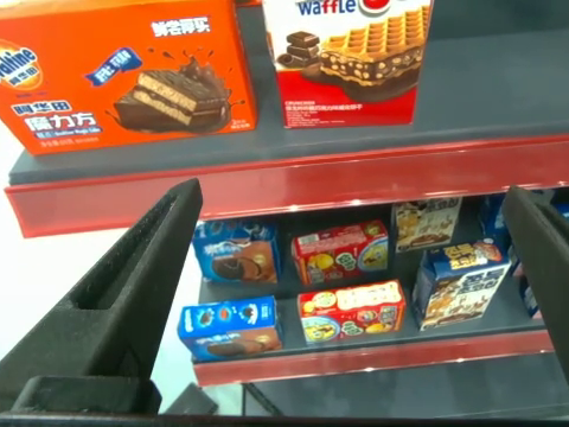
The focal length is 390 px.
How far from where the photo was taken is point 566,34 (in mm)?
328

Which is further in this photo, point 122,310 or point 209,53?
point 209,53

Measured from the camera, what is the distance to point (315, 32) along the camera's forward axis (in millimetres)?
218

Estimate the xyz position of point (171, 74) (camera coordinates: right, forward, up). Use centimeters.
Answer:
(-6.5, 23.8, 8.1)

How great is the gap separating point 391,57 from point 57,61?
190mm

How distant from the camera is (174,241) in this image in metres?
0.111

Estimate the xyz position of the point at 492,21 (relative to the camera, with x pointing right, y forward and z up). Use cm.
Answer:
(19.3, 34.8, 17.7)

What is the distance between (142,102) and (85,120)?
0.042 metres

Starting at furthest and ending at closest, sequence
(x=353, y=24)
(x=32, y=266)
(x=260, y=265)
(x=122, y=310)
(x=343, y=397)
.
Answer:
(x=32, y=266)
(x=343, y=397)
(x=260, y=265)
(x=353, y=24)
(x=122, y=310)

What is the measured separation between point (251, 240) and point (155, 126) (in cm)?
30.3

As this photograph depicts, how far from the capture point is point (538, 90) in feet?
0.913

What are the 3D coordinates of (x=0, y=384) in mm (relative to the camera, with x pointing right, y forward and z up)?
(-47, 69, -28)

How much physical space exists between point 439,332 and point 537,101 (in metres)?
0.359

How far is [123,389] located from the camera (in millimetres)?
68

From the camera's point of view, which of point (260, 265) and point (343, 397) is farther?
point (343, 397)

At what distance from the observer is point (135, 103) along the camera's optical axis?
254 mm

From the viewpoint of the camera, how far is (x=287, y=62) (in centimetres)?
23.3

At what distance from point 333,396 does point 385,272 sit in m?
0.391

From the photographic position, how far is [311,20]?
21.2cm

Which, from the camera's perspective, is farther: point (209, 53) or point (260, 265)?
point (260, 265)

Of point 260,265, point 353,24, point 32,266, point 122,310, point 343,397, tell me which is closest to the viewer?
point 122,310

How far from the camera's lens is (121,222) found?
11.16 inches

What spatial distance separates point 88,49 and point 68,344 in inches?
8.00
